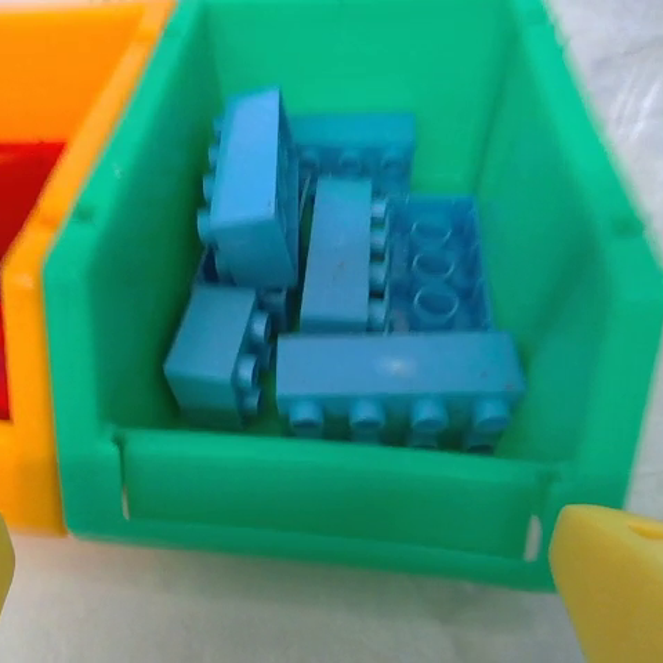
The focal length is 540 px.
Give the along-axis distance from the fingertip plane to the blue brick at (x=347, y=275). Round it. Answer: Estimated 0.08 m.
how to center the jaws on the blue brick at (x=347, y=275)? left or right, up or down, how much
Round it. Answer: You'd go 0.02 m right and 0.02 m up.
